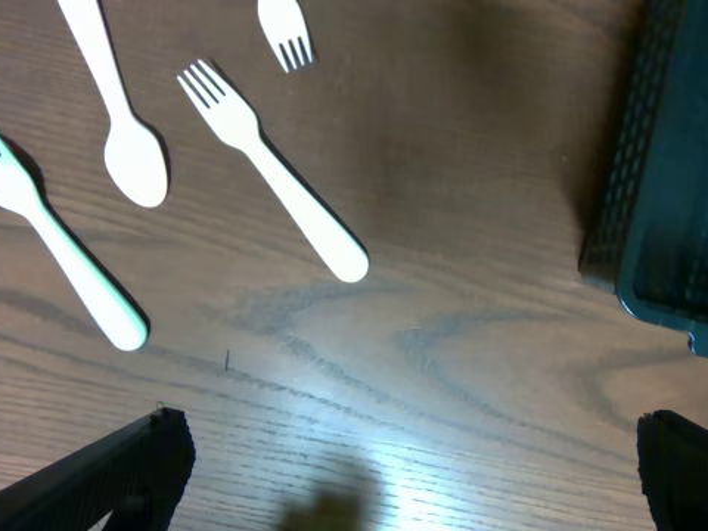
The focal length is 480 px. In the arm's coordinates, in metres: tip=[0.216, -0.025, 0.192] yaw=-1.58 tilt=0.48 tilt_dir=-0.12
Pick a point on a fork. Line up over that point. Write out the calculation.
Fork: at (229, 115)
Going straight down, the gripper lands at: (387, 327)
Gap right in the picture: about -0.099 m
Gap up in the picture: about 0.128 m
Picture right, in the arm's axes = (cos(yaw), sin(yaw)) = (cos(-1.58), sin(-1.58)) = (-0.009, -1.000)
Picture up, in the arm's axes = (-sin(yaw), cos(yaw)) = (1.000, -0.009)
Move = gap right * picture right + gap up * picture up = -0.099 * (-0.009, -1.000) + 0.128 * (1.000, -0.009) = (0.129, 0.098) m
New position = tip + move = (0.216, -0.025) + (0.129, 0.098) = (0.345, 0.073) m
Length of the move = sqrt(0.129^2 + 0.098^2) = 0.162 m
Lined up to begin with (within 0.02 m)? 0.162 >= 0.02, so no
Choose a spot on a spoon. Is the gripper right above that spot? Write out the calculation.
Spoon: at (133, 155)
Going straight down, the gripper lands at: (387, 327)
Gap right in the picture: about -0.157 m
Gap up in the picture: about 0.103 m
Picture right, in the arm's axes = (cos(yaw), sin(yaw)) = (cos(-1.58), sin(-1.58)) = (-0.009, -1.000)
Picture up, in the arm's axes = (-sin(yaw), cos(yaw)) = (1.000, -0.009)
Move = gap right * picture right + gap up * picture up = -0.157 * (-0.009, -1.000) + 0.103 * (1.000, -0.009) = (0.104, 0.156) m
New position = tip + move = (0.216, -0.025) + (0.104, 0.156) = (0.320, 0.131) m
Length of the move = sqrt(0.104^2 + 0.156^2) = 0.187 m
Lined up (within 0.02 m)? 0.187 >= 0.02, so no
